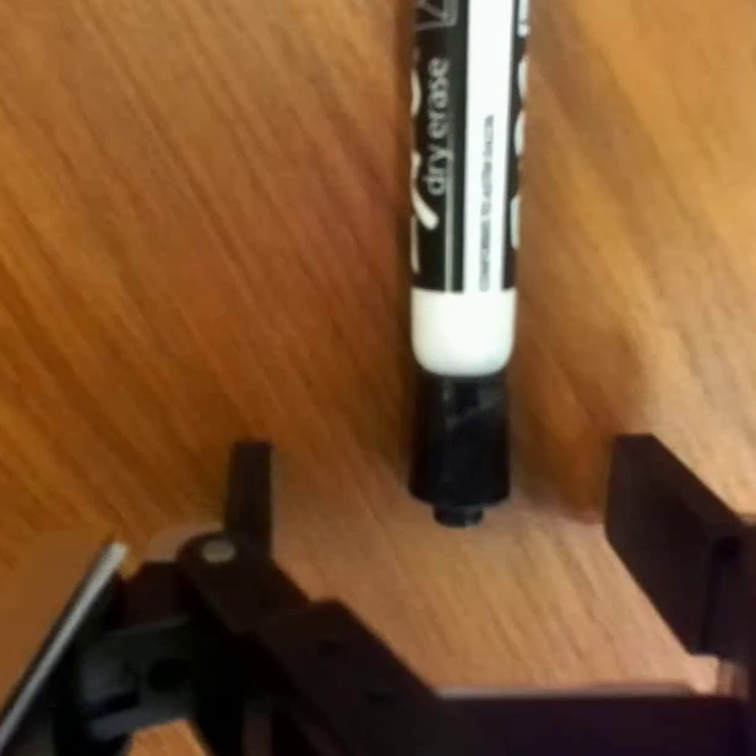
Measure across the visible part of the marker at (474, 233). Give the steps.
True size ≈ 1.8 cm
Endpoints: (409, 233), (519, 234)
Size in the image = √((519 - 409)² + (234 - 233)²) = 110 px
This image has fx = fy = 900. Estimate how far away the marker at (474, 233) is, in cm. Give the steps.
Distance = focal length × true size / size in the image = 900 × 1.8 / 110 = 14.7 cm
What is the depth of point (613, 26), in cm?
15.3
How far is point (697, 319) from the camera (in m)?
0.166
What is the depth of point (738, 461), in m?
0.173
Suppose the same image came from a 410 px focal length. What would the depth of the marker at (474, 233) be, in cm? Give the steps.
Distance = focal length × true size / size in the image = 410 × 1.8 / 110 = 6.7 cm
